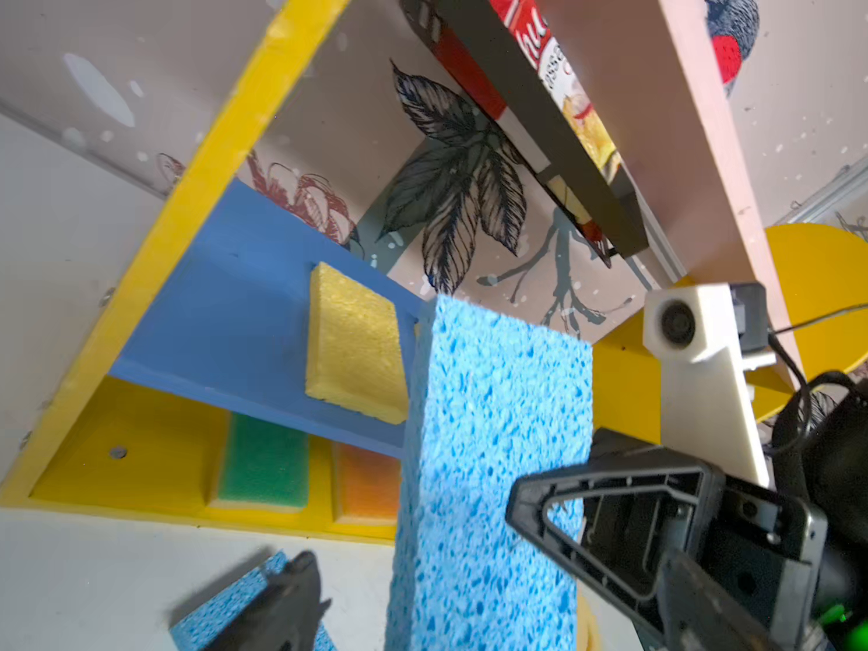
Prompt: fingertips—the yellow sponge near (354, 345) distance? Roughly is fine.
Response: 23 centimeters, roughly.

Prompt: In this picture, how far from the camera is the orange sponge near (369, 484)? Roughly is fine.
Response: Roughly 39 centimeters.

Prompt: Is the held sponge near (487, 472) beyond where the jaws end up after a 8.1 centimeters advance along their pointing direction?
Response: No.

Prompt: Tell me whether the green sponge near (263, 466) is left or right of the end effector.
Response: Left, that's it.

Prompt: how far forward must the claw go to be level with the green sponge near (263, 466)
Roughly is fine.
Response: About 19 centimeters.

